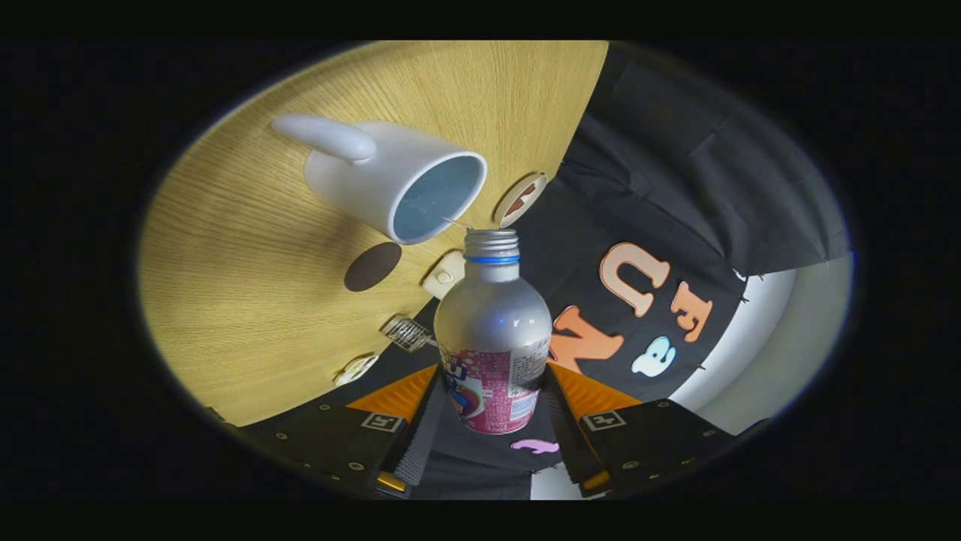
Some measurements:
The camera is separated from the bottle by 10.6 cm.
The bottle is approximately 5.9 cm in width.
